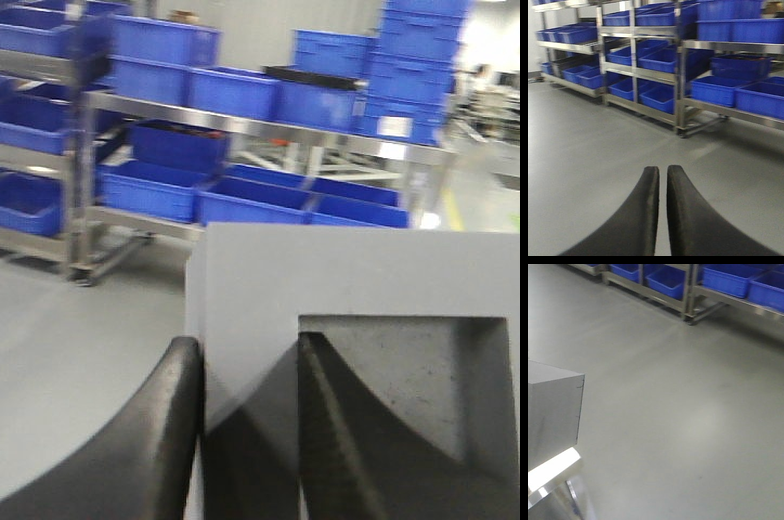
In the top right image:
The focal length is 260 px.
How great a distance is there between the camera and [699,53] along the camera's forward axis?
235.9cm

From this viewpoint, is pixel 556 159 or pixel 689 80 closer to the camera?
pixel 556 159

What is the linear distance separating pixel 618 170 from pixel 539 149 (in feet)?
2.69

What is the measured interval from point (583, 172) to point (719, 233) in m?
1.99

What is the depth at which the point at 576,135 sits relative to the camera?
8.451 ft

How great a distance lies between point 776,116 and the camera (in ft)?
6.00

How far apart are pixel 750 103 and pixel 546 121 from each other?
2.16m

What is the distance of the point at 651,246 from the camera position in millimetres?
63

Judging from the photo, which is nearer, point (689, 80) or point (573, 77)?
point (689, 80)

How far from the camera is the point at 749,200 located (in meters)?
1.62

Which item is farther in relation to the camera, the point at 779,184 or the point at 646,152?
the point at 646,152

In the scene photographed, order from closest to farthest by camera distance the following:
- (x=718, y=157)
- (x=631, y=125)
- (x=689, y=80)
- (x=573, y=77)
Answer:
(x=718, y=157), (x=689, y=80), (x=631, y=125), (x=573, y=77)

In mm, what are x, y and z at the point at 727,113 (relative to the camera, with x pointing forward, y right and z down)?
(2040, 552, -111)

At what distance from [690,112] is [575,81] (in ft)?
6.29

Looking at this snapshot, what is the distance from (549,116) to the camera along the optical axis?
312.3cm

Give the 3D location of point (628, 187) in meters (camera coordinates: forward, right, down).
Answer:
(1.769, -0.182, 0.397)

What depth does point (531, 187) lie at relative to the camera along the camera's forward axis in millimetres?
1805

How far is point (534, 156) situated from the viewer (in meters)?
2.22

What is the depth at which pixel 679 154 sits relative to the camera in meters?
2.18

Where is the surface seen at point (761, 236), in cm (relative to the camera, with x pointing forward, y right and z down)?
(135.5, 53.5, 55.1)

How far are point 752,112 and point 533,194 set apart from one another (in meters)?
1.61

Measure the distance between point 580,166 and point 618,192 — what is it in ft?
1.55

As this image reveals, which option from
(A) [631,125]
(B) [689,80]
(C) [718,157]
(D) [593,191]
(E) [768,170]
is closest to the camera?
(D) [593,191]
